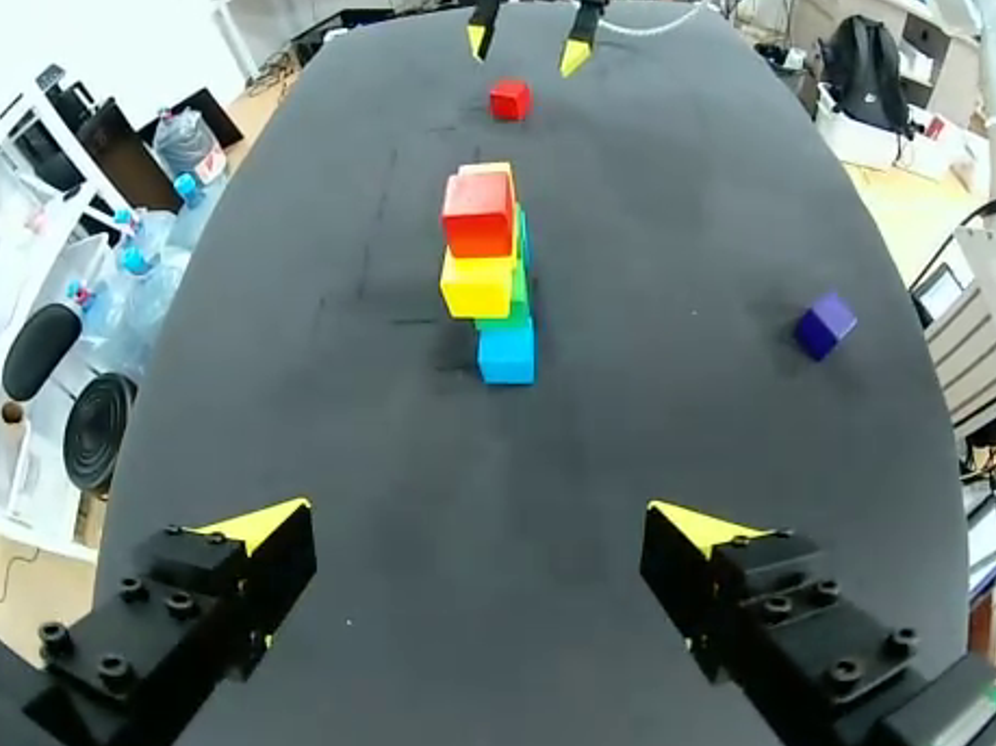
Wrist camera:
### If you kept only the pixel columns with index below width / 2, would the purple cube at pixel (x=830, y=319) still be visible?
no

### Looking through the camera, which side of the red cube at pixel (x=478, y=213) does the purple cube at pixel (x=830, y=319) sit on, right or left?
right

